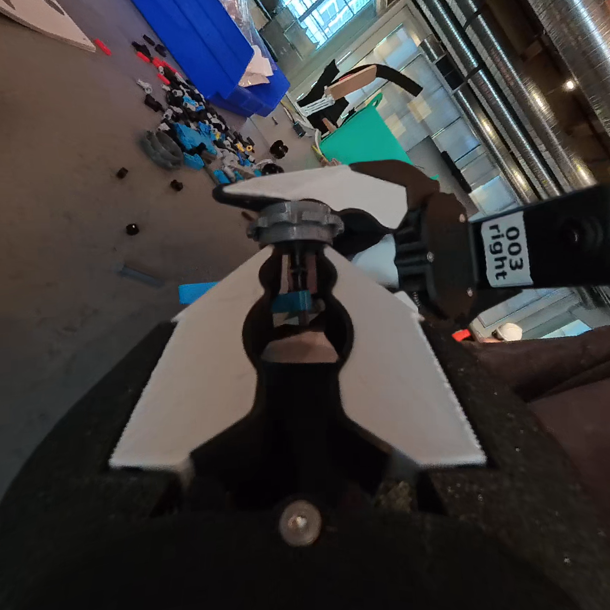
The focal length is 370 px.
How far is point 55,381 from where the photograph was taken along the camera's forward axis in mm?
154

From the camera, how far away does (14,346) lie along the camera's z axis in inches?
5.82

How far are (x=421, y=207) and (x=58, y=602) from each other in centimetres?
19.9

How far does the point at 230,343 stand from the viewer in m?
0.09

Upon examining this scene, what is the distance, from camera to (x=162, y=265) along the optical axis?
9.83 inches

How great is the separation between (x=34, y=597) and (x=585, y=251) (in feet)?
0.68

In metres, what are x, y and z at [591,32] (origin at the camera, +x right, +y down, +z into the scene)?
(2.192, -2.104, 2.705)

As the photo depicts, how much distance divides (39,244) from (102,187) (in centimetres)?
7.8

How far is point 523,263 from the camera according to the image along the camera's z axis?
0.20m

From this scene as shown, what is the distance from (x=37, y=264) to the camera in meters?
0.17

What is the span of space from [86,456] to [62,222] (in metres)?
0.18

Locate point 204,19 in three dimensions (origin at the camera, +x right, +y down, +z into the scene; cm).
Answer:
(-13.9, -39.9, 48.7)

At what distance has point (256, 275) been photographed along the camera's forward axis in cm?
11.1

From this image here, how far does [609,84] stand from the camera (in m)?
2.87

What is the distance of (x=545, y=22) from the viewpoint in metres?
2.98

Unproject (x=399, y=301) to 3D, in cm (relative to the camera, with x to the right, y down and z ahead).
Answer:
(2.6, -0.2, 10.2)
